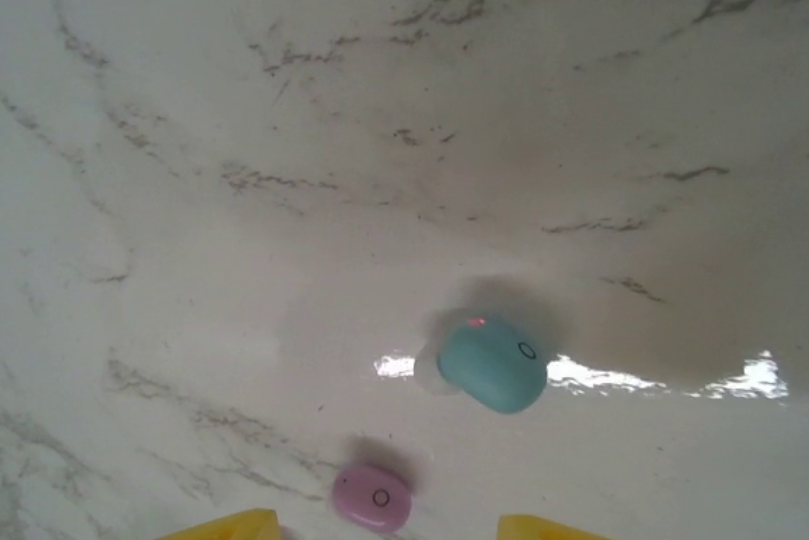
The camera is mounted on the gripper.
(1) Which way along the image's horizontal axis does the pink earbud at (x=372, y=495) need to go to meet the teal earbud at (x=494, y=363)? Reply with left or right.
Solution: Right
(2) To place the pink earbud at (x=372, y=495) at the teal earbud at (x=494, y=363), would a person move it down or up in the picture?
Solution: Up
